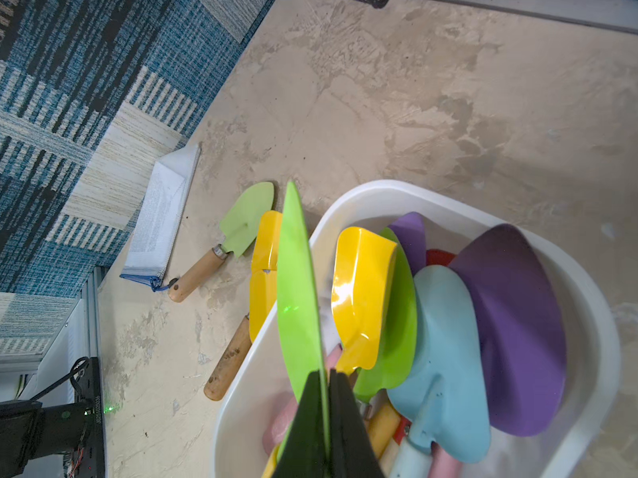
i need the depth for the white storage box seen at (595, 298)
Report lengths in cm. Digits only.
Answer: 10.6
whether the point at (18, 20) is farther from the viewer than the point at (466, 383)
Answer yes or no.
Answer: yes
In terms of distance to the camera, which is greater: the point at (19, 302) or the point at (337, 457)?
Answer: point at (19, 302)
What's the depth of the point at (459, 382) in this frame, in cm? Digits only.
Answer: 14.2
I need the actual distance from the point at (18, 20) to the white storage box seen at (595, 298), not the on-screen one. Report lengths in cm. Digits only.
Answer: 68.0
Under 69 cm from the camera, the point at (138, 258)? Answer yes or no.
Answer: yes
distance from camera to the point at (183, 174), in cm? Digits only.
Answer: 49.6
